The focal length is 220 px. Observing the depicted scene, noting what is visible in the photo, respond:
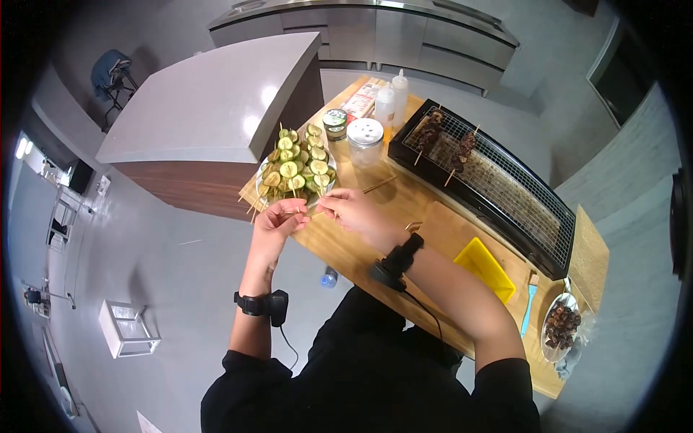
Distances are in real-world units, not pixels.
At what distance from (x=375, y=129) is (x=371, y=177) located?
0.12m

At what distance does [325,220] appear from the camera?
1.672 feet

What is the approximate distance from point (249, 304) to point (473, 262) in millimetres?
469

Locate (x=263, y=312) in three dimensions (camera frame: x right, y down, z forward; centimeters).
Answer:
(-15.9, 16.2, 36.8)

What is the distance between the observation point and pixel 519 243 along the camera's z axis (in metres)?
0.44

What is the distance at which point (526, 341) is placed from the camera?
1.286ft

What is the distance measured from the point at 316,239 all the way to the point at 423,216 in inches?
9.92

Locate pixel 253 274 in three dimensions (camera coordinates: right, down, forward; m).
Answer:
(-0.167, 0.087, 0.360)

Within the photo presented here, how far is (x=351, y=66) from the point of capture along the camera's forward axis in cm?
177.0

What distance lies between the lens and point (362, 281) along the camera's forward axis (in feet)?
1.52

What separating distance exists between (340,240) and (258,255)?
0.624ft

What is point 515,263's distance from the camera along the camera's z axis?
1.454 feet

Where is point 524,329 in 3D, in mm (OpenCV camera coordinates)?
(462, 276, 396)

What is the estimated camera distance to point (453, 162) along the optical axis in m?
0.46

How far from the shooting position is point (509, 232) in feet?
1.45

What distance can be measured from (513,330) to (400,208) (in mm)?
363

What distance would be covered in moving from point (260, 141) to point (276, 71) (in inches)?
65.07

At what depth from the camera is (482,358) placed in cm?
22.9
